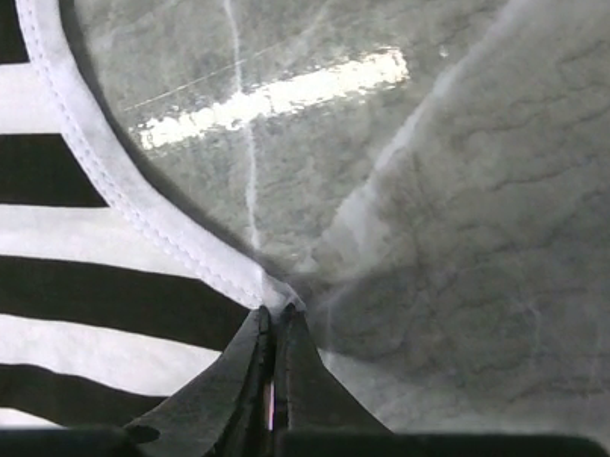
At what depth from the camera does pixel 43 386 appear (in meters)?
0.187

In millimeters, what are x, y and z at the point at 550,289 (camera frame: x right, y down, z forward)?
(52, 13, 125)

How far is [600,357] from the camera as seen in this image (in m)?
0.126

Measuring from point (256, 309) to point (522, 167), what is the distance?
6.8 cm

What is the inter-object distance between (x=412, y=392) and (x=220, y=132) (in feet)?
0.257

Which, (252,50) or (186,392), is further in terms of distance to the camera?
(252,50)

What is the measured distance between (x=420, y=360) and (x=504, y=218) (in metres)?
0.040

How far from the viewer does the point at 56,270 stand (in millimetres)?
172

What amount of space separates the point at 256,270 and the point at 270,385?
0.056 metres

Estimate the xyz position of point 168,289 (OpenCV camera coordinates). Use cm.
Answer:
(-3.7, 1.7, 15.9)

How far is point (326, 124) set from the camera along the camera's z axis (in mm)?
133

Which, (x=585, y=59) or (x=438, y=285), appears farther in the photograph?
(x=438, y=285)

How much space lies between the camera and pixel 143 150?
6.01 inches

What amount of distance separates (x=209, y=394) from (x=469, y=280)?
67 millimetres

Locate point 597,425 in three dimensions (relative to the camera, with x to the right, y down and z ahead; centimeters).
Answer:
(6.5, 4.4, 13.0)

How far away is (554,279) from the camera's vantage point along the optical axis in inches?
4.90

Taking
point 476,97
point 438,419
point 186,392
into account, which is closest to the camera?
point 186,392

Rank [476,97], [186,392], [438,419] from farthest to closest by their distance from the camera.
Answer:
[438,419]
[476,97]
[186,392]

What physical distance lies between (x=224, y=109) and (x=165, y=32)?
2.3cm

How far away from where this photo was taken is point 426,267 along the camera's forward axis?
134 millimetres

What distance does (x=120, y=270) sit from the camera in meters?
0.164

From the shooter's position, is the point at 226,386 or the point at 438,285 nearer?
the point at 226,386

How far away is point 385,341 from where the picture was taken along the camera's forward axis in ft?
0.470
